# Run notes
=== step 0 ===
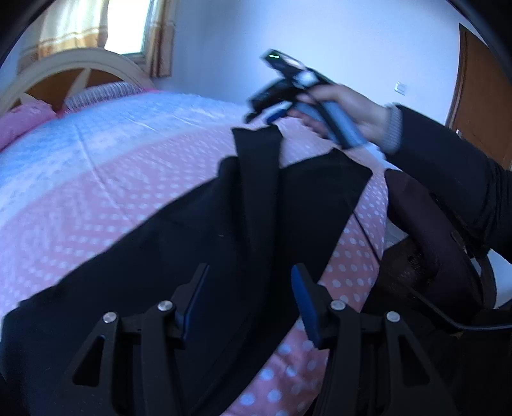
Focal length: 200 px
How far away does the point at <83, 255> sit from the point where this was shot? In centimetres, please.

approx. 14.6 centimetres

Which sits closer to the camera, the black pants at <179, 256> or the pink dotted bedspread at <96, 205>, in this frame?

the black pants

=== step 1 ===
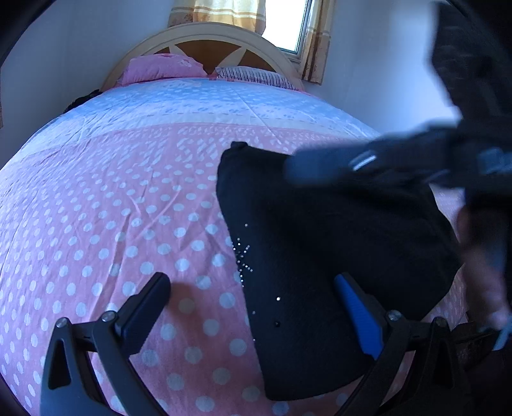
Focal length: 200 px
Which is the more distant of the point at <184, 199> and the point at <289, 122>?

the point at <289, 122>

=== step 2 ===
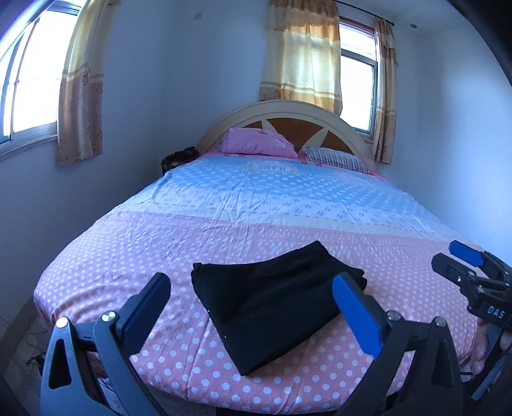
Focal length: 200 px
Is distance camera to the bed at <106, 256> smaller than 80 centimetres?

yes

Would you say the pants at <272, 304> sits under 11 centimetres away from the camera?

no

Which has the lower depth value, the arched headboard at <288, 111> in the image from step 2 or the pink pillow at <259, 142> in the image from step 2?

the pink pillow

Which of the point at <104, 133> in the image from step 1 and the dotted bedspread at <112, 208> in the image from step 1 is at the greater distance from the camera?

the point at <104, 133> in the image from step 1

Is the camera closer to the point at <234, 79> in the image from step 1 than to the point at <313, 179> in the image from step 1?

no

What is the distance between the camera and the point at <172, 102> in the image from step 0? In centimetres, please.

approx. 72.6 centimetres

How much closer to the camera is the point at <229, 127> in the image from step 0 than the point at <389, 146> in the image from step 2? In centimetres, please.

112.8 centimetres

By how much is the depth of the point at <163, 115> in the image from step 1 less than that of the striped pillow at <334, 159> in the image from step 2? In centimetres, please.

117.9 centimetres

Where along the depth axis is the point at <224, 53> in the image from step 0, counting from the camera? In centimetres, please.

approx. 143.7 centimetres

